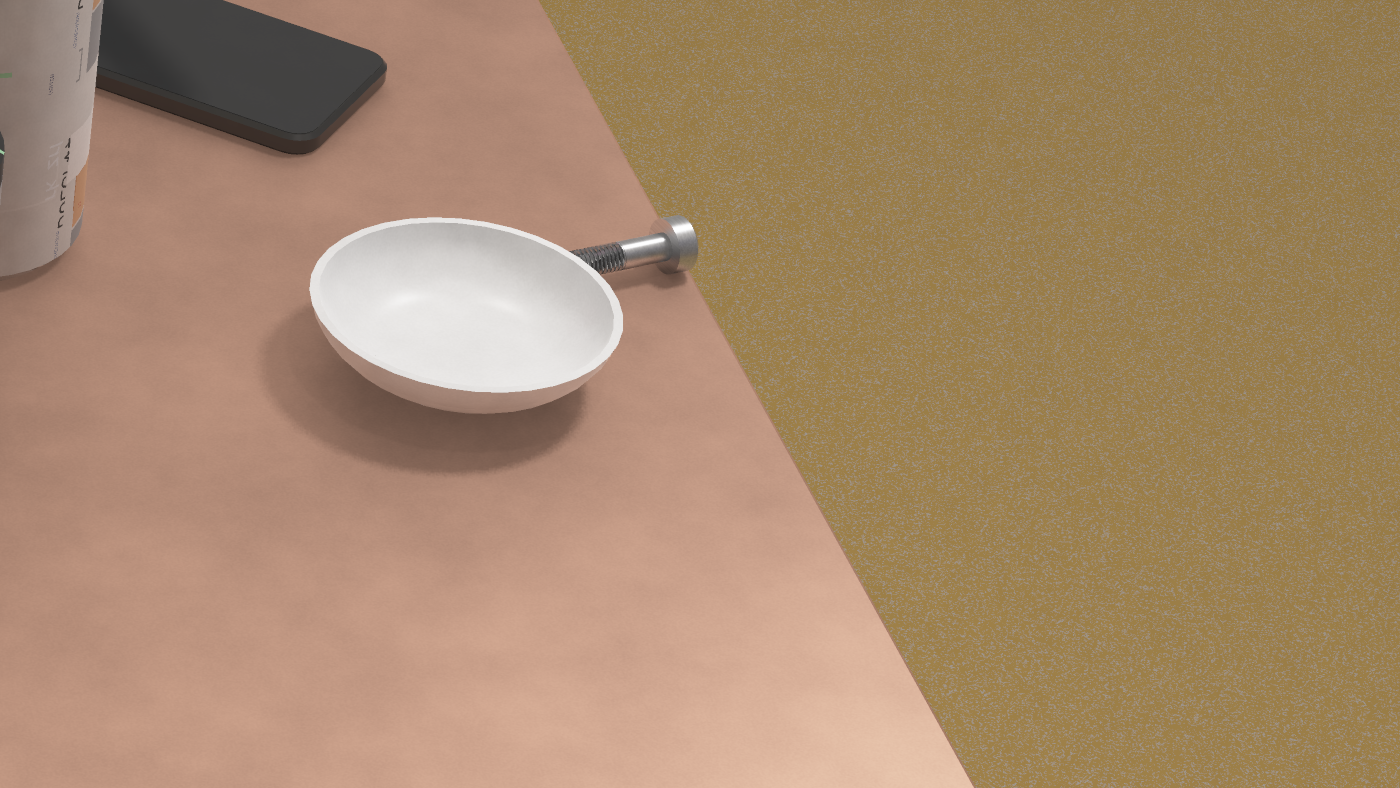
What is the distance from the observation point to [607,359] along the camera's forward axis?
136.0 centimetres

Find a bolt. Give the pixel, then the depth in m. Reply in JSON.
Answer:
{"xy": [653, 248], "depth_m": 1.437}

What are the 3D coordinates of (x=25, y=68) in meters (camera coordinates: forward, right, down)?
(1.332, -0.208, -0.100)

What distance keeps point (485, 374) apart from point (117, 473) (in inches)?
5.18

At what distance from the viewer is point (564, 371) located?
1377 millimetres

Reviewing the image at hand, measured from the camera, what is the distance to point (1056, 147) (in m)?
3.19

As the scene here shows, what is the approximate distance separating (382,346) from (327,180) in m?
0.11

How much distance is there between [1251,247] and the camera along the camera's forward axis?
3.12 meters

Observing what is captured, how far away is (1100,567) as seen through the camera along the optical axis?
9.024ft

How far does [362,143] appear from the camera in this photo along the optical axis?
1488mm

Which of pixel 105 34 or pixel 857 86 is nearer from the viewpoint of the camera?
pixel 105 34

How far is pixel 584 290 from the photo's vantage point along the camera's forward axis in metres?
1.40

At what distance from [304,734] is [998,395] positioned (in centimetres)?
171.3

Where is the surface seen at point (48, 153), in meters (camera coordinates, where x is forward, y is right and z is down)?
(1.358, -0.205, -0.075)

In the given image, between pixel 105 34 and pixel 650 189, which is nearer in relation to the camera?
pixel 105 34

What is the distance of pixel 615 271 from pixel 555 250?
0.04 m

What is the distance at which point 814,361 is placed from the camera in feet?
9.50

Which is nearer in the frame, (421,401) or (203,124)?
(421,401)
